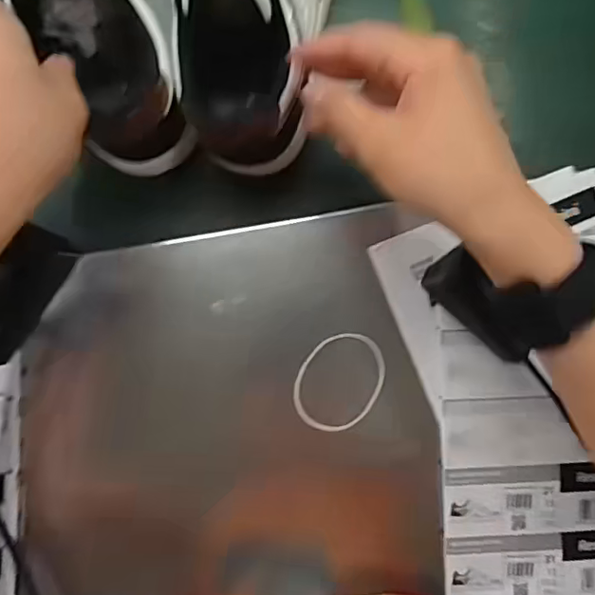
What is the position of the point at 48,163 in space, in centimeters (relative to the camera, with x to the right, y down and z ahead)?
(-11.0, -5.9, 25.3)

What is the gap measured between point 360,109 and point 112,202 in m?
0.243

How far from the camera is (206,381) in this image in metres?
0.478

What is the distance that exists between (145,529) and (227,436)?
0.309 ft

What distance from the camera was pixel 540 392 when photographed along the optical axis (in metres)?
0.324

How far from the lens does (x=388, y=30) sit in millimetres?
255

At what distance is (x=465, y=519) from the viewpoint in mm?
344

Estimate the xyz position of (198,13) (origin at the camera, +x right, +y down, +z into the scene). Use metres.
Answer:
(-0.053, -0.154, 0.305)

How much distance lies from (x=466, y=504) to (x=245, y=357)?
0.226 meters

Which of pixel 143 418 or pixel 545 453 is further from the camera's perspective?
pixel 143 418

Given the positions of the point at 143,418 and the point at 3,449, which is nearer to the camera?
the point at 3,449

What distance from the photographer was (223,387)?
0.486m

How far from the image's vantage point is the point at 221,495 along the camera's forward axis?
47.4cm

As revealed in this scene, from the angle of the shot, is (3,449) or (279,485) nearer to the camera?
(3,449)

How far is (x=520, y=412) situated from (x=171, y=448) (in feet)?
0.905

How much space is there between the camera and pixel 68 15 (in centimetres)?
31.1

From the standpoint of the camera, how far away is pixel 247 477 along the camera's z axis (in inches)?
19.04

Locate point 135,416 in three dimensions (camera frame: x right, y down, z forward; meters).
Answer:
(-0.127, 0.093, 0.446)

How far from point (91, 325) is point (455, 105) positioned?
256 millimetres

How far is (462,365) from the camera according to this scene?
339 millimetres

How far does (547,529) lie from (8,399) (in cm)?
33.8
